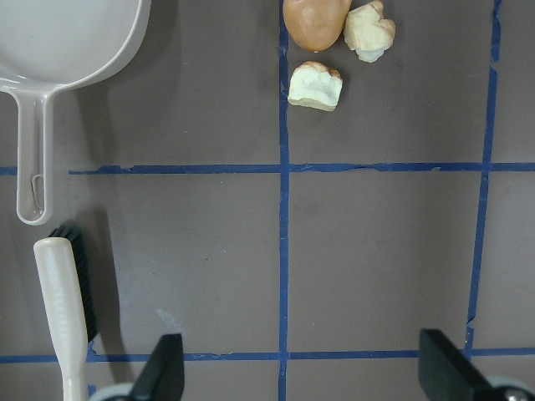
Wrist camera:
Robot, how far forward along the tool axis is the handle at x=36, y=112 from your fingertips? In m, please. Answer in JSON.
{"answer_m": 0.230}
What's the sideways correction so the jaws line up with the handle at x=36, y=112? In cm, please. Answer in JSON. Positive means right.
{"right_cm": -23.9}
